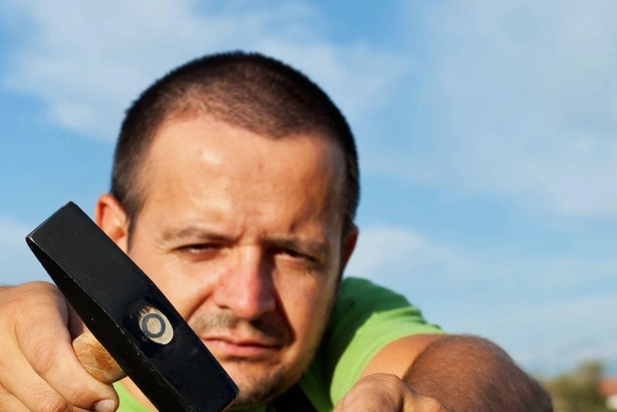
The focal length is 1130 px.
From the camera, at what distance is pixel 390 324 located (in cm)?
404

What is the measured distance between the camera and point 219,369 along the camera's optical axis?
2198 mm

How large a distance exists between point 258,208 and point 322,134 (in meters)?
0.41

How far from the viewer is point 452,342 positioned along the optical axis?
11.4ft

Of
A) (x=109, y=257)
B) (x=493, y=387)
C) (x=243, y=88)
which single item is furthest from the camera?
(x=243, y=88)

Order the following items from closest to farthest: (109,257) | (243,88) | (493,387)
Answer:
(109,257), (493,387), (243,88)

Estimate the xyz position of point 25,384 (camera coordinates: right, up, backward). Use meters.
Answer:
(-0.57, -0.36, -2.21)

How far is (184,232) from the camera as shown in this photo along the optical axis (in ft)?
11.4

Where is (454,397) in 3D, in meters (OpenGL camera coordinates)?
(0.38, -0.50, -2.94)

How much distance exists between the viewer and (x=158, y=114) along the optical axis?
3.83 m

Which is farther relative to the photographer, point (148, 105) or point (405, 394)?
point (148, 105)

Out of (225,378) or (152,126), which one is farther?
(152,126)

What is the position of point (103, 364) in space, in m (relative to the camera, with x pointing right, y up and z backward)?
(-0.41, -0.31, -2.20)

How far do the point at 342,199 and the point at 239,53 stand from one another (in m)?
0.77

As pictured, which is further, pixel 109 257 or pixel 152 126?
pixel 152 126

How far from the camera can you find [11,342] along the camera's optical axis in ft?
7.30

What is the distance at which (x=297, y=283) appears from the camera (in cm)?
359

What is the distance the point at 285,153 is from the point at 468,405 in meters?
1.07

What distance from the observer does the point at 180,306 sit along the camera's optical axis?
3516 millimetres

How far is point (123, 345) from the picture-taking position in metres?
2.14

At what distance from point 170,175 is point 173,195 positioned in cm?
8

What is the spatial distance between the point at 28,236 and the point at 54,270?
3.3 inches

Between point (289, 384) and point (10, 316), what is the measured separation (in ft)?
5.44
